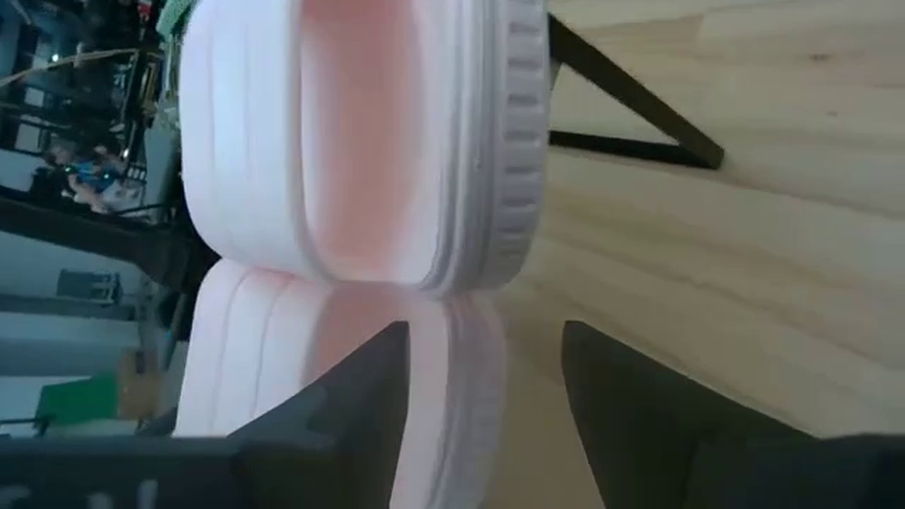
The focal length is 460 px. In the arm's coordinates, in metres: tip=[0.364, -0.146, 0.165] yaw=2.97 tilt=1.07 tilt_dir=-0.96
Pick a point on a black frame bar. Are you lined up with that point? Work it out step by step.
Black frame bar: at (696, 153)
Going straight down, the gripper lands at: (766, 368)
Error right in the picture ≈ -0.007 m
Error up in the picture ≈ 0.109 m
Picture right, in the arm's axes = (cos(yaw), sin(yaw)) = (cos(2.97), sin(2.97)) = (-0.985, 0.171)
Picture up, in the arm's axes = (-sin(yaw), cos(yaw)) = (-0.171, -0.985)
Move = error right * picture right + error up * picture up = -0.007 * (-0.985, 0.171) + 0.109 * (-0.171, -0.985) = (-0.012, -0.109) m
New position = tip + move = (0.364, -0.146) + (-0.012, -0.109) = (0.352, -0.255) m
Length of the move = sqrt((-0.012)^2 + (-0.109)^2) = 0.110 m
Lined up (within 0.02 m)? 0.110 >= 0.02, so no
